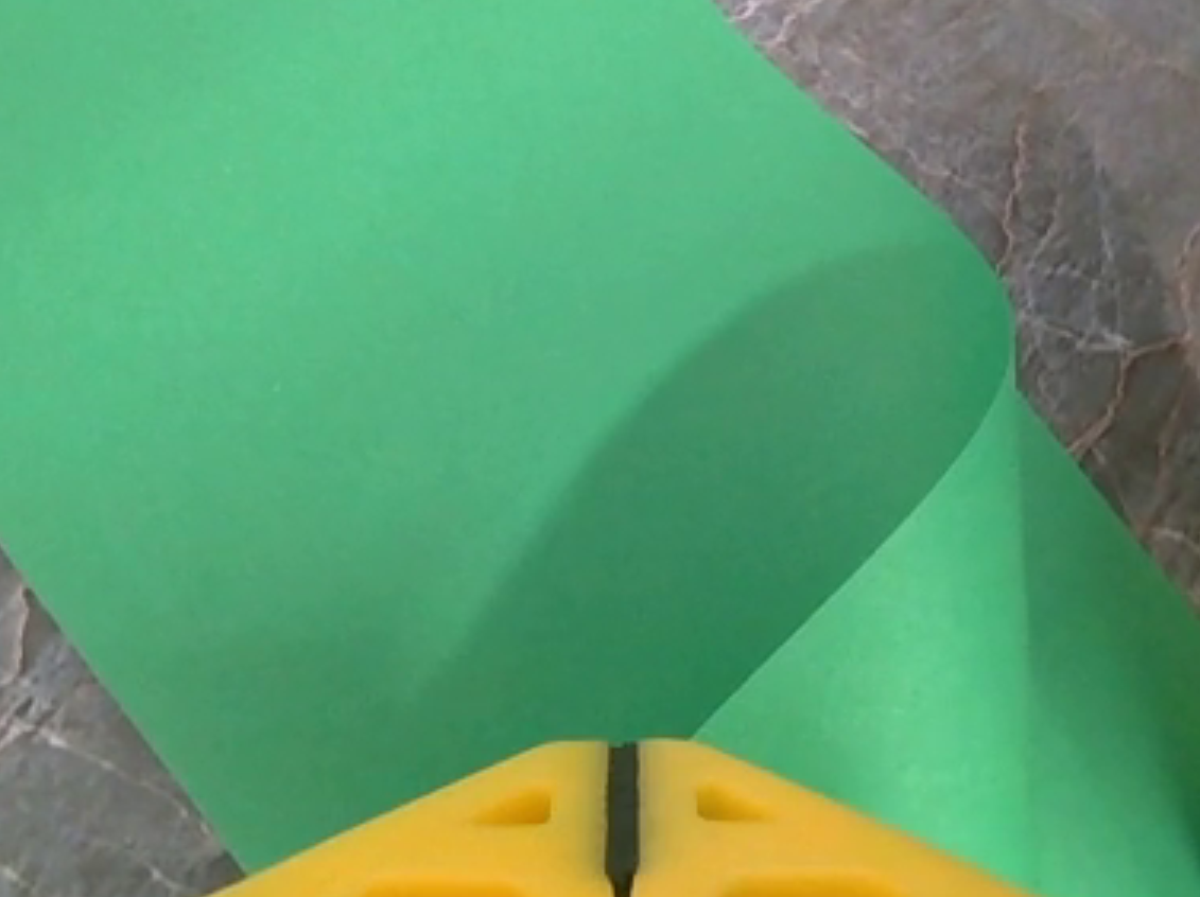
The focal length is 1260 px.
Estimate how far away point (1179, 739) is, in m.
0.135
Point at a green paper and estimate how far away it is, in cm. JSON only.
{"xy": [434, 364], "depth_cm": 13.0}
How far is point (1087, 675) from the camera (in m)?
0.135
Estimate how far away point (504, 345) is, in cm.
13.2
